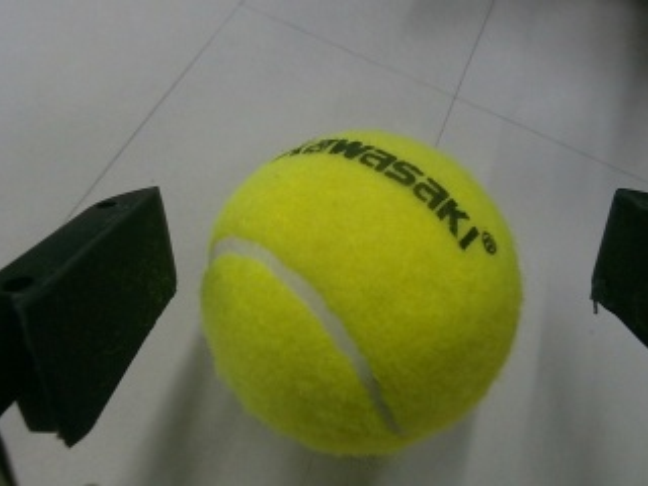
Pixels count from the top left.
Input: please estimate depth for the ball at x=363, y=294
No need to be exact.
Output: 7 cm
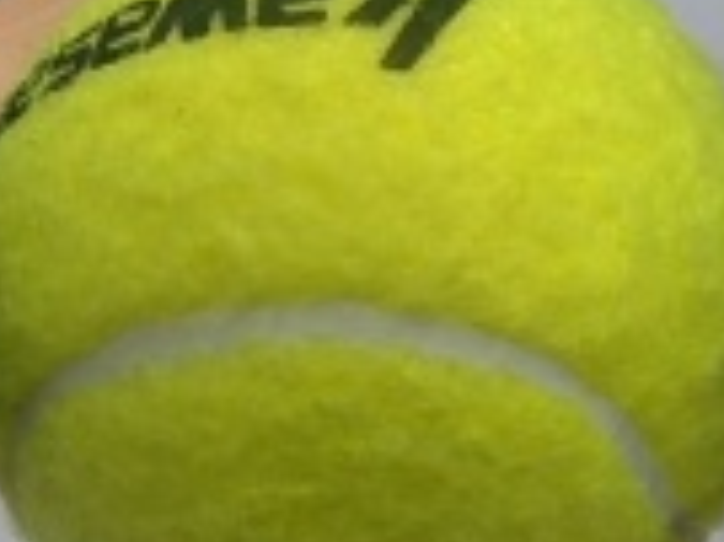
Input: please estimate depth for the ball at x=362, y=297
No need to be exact.
Output: 6 cm
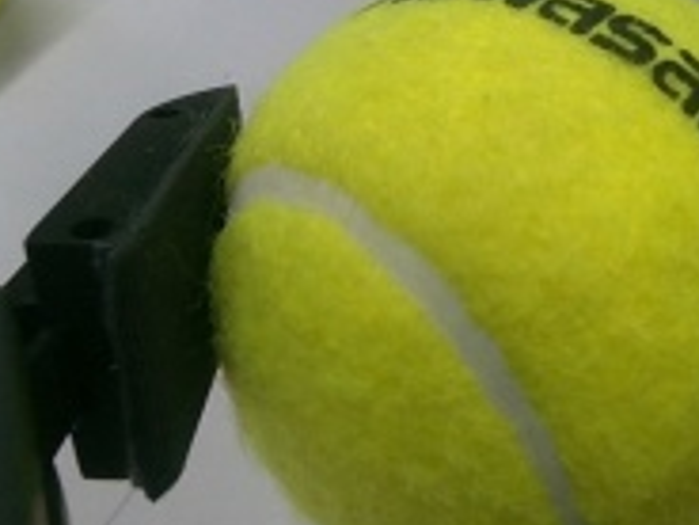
Input: please estimate depth for the surface at x=670, y=165
No need to be exact.
Output: 5 cm
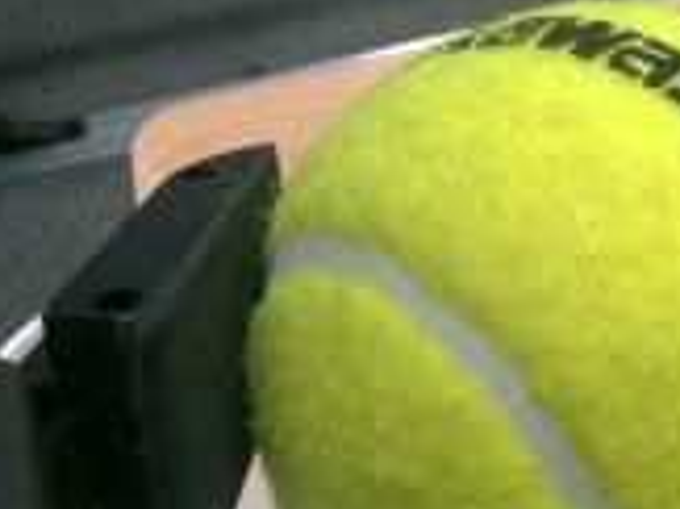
Input: please estimate depth for the surface at x=331, y=294
No need to be exact.
Output: 6 cm
